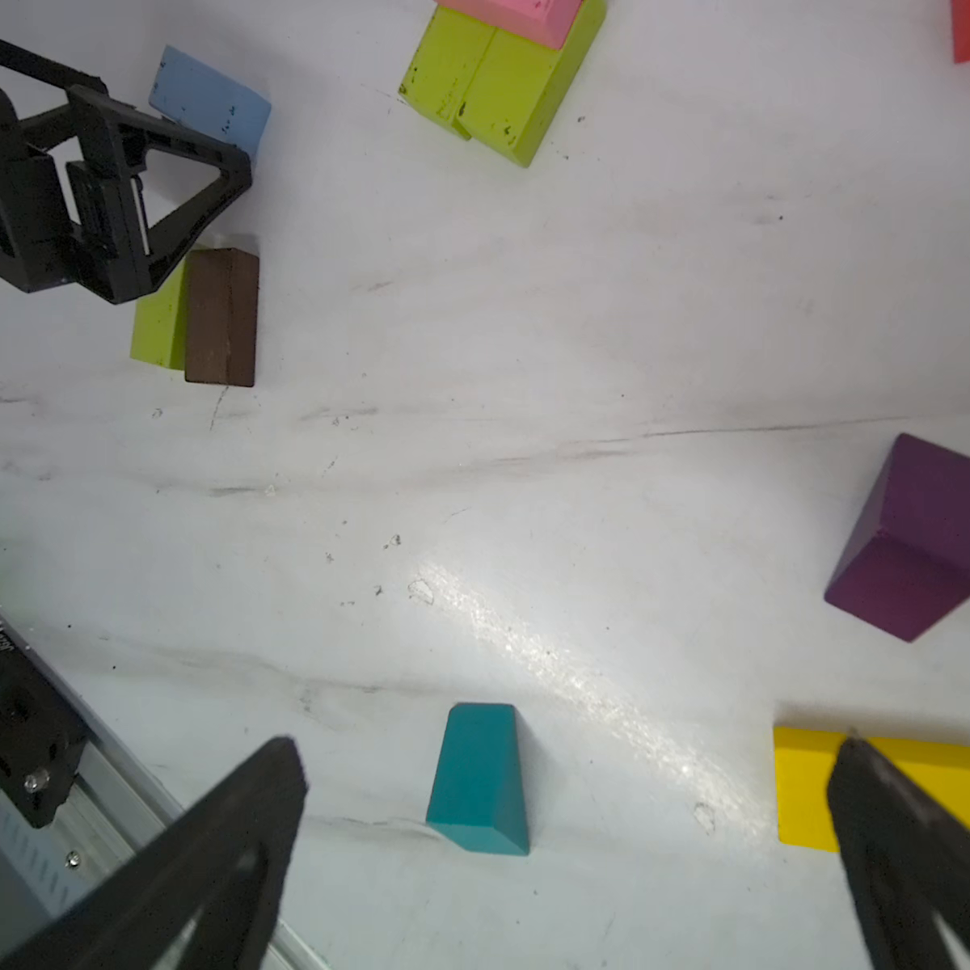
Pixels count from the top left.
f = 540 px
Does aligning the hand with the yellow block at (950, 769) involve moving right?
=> Yes
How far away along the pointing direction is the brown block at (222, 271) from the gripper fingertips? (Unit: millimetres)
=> 205
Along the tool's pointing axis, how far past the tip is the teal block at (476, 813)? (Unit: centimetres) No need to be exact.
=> 6
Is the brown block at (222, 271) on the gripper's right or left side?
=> left
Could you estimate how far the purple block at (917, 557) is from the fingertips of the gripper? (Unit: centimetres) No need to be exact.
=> 12
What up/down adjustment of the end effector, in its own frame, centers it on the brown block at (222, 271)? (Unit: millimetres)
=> up 46
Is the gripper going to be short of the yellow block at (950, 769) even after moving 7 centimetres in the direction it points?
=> No
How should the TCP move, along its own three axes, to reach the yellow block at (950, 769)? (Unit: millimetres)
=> right 116; down 61; forward 41
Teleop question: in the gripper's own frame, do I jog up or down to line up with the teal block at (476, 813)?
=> down
